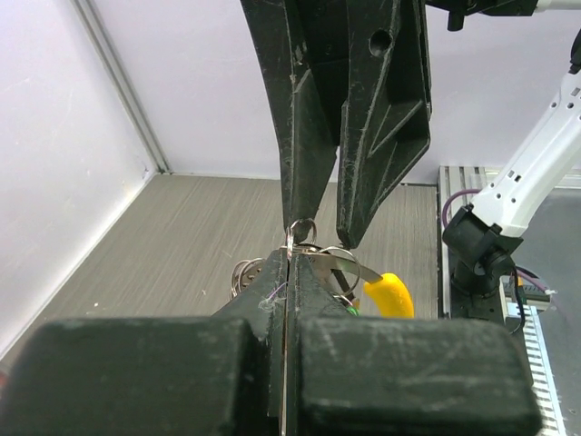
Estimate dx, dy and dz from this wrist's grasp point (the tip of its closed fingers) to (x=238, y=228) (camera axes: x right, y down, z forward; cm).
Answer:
(-10.8, 0.2, 59.7)

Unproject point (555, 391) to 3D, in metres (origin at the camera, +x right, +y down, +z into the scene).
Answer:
(0.328, 0.213, 0.437)

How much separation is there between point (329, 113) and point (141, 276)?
0.621 meters

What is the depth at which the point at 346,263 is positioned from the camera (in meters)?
0.150

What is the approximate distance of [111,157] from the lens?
2.730ft

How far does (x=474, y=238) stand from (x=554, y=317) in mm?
183

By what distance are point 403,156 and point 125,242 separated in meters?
0.728

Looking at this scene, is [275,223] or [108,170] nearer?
[275,223]

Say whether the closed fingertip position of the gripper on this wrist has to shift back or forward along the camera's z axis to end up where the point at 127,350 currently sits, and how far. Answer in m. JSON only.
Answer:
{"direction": "back", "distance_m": 0.118}

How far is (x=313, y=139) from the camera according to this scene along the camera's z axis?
165 millimetres

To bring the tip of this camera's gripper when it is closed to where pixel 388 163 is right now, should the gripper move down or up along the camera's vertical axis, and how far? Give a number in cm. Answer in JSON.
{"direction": "up", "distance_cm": 4.4}

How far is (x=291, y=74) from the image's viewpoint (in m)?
0.153

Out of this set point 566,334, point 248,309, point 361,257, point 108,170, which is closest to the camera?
point 248,309

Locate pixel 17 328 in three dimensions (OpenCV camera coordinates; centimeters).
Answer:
(-49.9, 19.9, 64.2)

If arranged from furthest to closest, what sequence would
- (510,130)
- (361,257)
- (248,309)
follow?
(510,130) → (361,257) → (248,309)

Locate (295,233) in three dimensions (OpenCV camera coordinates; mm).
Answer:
(2, 6, 151)

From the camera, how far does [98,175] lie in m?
0.802

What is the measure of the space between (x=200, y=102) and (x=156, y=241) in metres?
0.333

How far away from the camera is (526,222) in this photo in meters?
0.438

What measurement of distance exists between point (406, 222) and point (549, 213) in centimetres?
25.6

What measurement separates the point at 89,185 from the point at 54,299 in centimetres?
25.0

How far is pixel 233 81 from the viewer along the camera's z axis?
76.1 cm

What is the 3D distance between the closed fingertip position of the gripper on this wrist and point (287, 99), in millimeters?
69

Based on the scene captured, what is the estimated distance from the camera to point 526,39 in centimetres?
57.3

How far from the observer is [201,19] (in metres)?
0.685

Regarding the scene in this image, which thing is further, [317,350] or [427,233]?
[427,233]

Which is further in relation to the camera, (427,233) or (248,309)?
(427,233)
